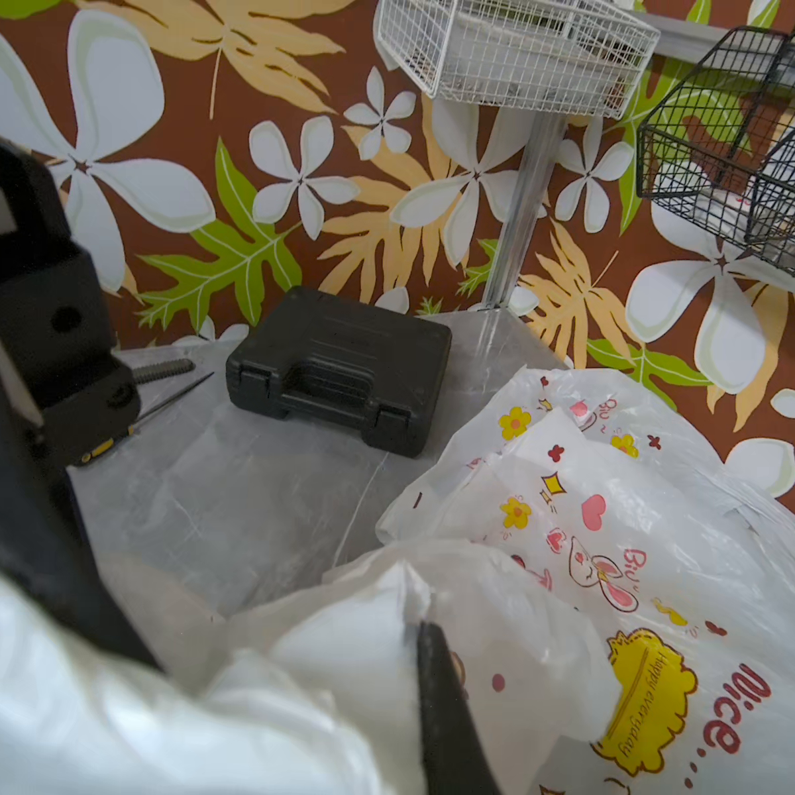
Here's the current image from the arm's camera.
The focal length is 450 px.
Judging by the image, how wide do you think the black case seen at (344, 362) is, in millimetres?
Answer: 226 millimetres.
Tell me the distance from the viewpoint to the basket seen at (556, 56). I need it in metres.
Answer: 0.447 metres.
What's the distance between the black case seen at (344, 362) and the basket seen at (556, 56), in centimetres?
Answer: 36.4 centimetres.
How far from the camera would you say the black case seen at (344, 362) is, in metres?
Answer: 0.506 metres.
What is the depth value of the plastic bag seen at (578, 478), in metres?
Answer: 0.413 metres.
